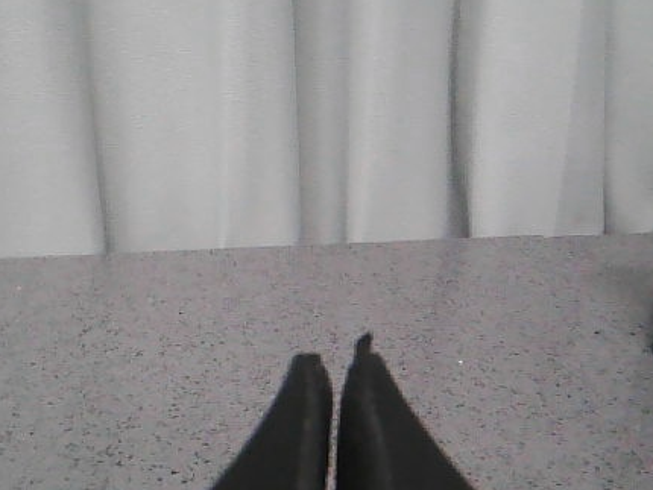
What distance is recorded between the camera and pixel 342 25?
0.579 m

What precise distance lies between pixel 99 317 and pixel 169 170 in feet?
0.485

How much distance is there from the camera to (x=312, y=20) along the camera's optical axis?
575mm

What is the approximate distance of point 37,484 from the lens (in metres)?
0.356

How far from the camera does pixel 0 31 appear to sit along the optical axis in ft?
1.686

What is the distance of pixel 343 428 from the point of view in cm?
9.9

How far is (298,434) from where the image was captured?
0.088m

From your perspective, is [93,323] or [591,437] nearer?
[591,437]

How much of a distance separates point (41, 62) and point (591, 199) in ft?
1.556

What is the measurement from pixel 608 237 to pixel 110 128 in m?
0.439

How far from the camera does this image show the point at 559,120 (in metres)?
0.624

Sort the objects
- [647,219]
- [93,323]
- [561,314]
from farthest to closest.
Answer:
[647,219], [561,314], [93,323]

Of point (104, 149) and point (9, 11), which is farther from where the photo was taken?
point (104, 149)

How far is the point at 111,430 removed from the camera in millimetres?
394

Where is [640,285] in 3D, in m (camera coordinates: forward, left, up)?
(0.579, -0.241, -0.031)

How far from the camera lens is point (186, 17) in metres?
0.554

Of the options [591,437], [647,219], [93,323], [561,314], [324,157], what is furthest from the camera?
[647,219]

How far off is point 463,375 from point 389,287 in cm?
12.1

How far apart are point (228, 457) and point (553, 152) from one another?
40.0 cm

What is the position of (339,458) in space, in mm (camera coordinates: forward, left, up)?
(105, -2, -29)

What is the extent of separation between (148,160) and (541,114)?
0.327 metres

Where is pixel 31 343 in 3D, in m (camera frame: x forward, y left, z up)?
(0.469, 0.180, -0.060)

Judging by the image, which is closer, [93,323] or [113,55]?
[93,323]
